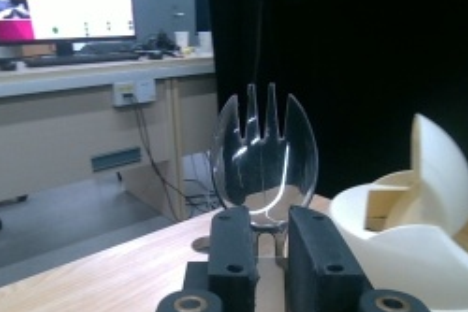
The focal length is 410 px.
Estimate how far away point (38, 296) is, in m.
0.469
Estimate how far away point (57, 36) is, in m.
1.616
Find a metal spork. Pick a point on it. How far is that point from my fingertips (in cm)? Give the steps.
Where the fingertips would meet: pixel (261, 245), depth ≈ 11.4 cm
Metal spork: pixel (263, 167), depth ≈ 10.3 cm
Ahead = object depth − fingertip depth = 10.3 − 11.4 = -1.1 cm
Right of the fingertips ≈ 0.0 cm
Down from the fingertips ≈ -2.1 cm
Total distance = √(ahead² + right² + down²) = √((-1.1)² + 0.0² + (-2.1)²) = 2.4 cm
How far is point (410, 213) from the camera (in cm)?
24.6
